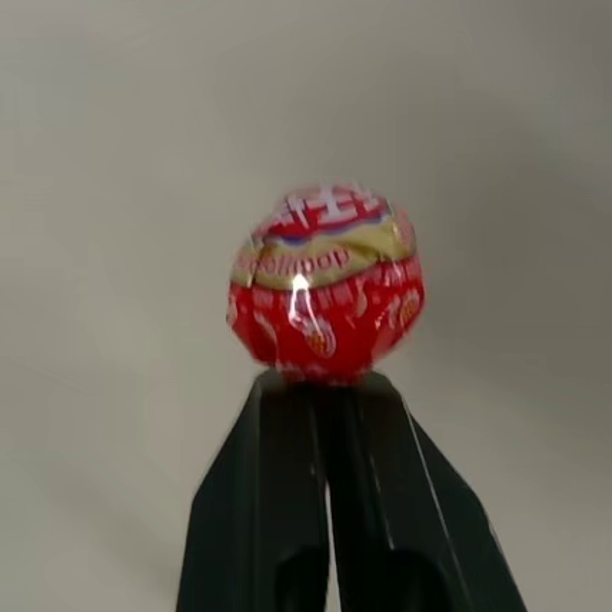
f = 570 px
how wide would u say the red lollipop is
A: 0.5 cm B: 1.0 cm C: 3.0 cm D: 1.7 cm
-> C
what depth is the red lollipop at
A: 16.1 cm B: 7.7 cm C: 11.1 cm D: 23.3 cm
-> B
